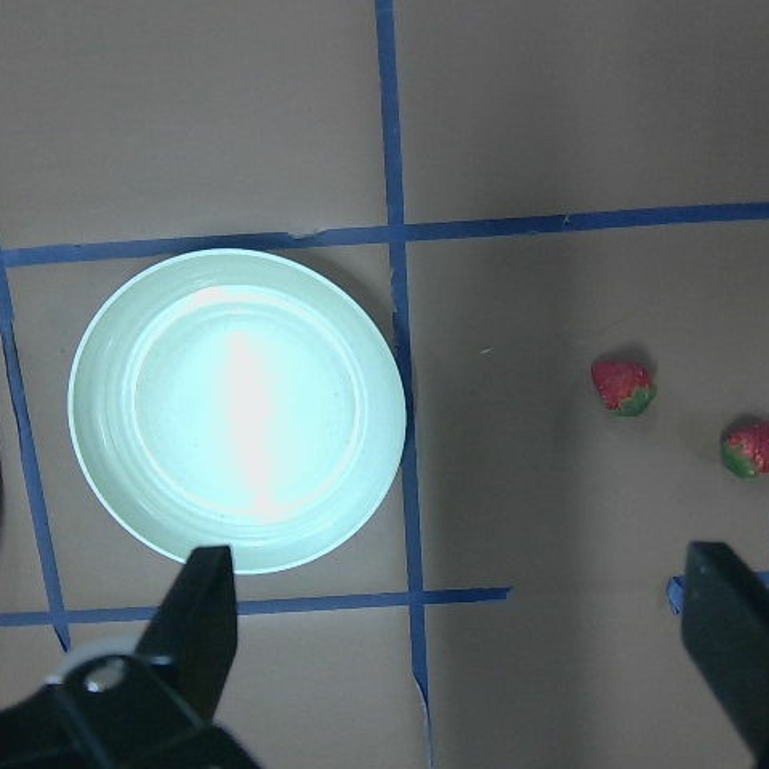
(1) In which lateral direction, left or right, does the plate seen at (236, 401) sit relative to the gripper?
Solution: left
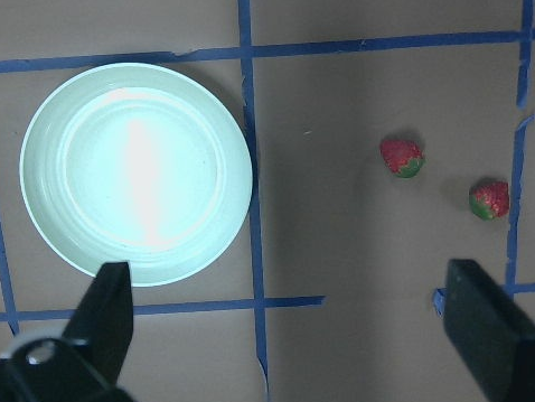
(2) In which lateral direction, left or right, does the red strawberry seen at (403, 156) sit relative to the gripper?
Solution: right
